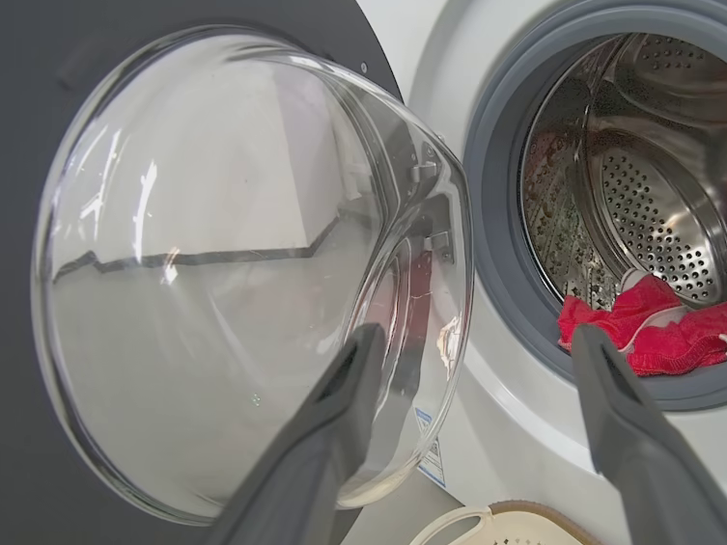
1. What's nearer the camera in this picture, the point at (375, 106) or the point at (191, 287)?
The point at (191, 287).
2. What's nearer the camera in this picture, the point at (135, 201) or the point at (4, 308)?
The point at (4, 308).
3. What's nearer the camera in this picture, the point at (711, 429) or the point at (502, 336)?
The point at (711, 429).
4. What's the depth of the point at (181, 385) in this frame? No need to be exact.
Around 225 mm.
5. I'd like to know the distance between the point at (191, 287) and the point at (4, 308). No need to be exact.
Around 63 mm.
